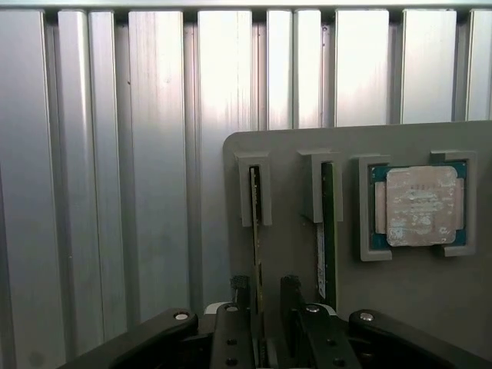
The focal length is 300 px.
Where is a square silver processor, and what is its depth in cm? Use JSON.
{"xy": [423, 199], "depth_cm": 15.9}
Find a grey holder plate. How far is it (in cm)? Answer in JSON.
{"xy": [426, 288], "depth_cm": 17.7}
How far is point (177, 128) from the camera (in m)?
0.18
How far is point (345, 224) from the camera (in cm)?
17.1
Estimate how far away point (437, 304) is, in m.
0.18
